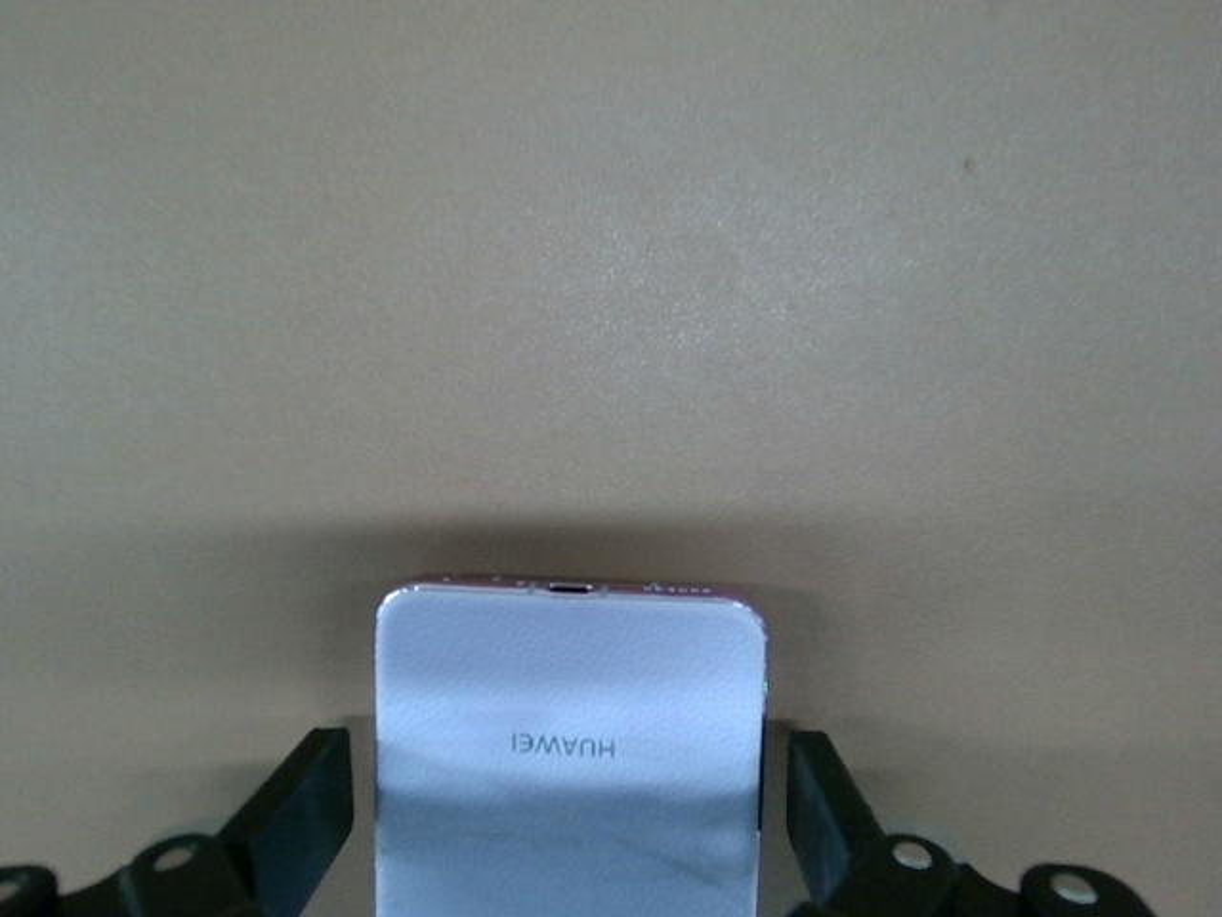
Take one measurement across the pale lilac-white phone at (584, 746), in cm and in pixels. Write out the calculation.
Actual span ≈ 7.0 cm
Edges: (379, 746), (760, 746)
Apparent span = 760 − 379 = 381 px
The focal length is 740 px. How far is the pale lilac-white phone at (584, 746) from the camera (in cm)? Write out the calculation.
Distance from the camera = focal length × actual span ÷ apparent span = 740 × 7.0 ÷ 381 = 13.6 cm
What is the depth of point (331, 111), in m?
0.146
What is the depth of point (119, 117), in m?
0.147
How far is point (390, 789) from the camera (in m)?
0.135
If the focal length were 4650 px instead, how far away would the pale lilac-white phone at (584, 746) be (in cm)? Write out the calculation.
Distance from the camera = focal length × actual span ÷ apparent span = 4650 × 7.0 ÷ 381 = 85.4 cm
